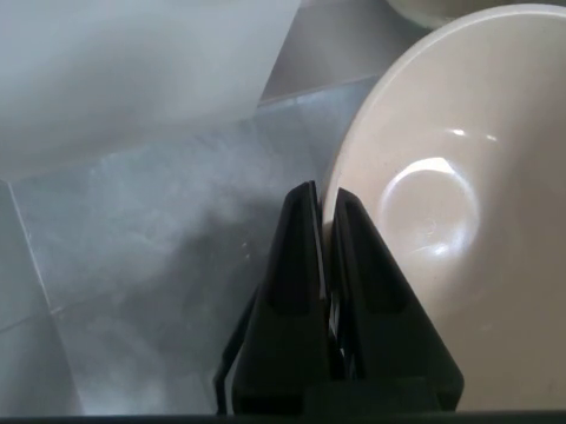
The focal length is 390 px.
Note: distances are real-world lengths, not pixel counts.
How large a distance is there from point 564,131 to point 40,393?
684 mm

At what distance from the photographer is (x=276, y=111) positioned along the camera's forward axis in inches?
30.74

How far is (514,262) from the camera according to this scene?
16.0 centimetres

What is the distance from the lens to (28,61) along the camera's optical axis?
0.277m

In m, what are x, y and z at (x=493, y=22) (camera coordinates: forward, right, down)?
(0.108, 0.060, -0.054)

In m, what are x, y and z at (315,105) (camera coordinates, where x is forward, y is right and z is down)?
(0.803, 0.067, -0.223)

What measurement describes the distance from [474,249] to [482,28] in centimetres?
9.1

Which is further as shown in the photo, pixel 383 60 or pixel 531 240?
pixel 383 60

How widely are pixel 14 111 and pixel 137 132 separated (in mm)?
208

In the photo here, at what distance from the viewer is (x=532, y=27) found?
11.2cm

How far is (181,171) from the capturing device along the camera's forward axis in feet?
2.374

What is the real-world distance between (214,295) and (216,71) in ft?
1.469

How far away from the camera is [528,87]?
135 millimetres

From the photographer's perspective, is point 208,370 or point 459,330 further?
point 208,370

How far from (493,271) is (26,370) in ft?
2.046

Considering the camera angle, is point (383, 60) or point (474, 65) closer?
point (474, 65)

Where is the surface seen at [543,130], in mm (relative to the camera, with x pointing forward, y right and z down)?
(147, 102, -32)

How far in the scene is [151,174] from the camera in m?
0.707

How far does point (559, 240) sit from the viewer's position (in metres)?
0.154

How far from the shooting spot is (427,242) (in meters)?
0.159

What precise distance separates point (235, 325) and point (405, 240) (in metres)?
0.640
